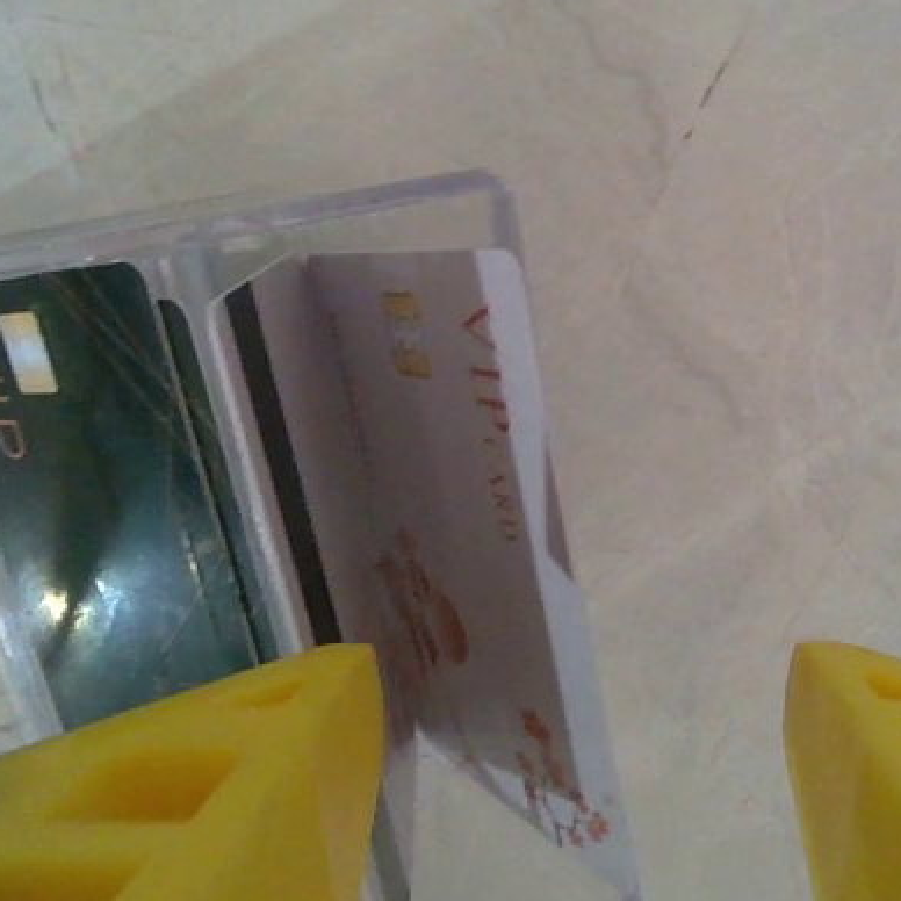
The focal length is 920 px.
| the dark card at x=94, y=486 relative to gripper (mm; use signs: + is left and down and forward) | 61, -7, 26 |
| distance camera to the white card at x=442, y=509 (mm) | 125 |
| gripper lateral delta to the white card at x=442, y=509 (mm; use signs: + is left) | 19 |
